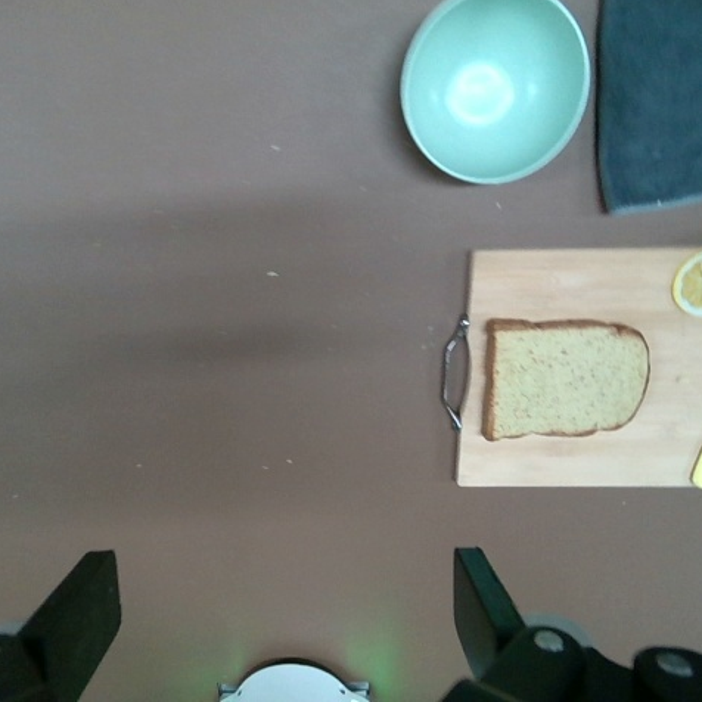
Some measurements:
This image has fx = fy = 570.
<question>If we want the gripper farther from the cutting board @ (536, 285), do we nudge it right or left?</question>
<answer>Left</answer>
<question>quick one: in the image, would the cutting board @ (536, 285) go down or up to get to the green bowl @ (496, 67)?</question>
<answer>Up</answer>
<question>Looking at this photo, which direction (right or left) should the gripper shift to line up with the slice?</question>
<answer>Right</answer>
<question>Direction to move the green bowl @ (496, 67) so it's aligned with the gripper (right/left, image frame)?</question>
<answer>Left</answer>
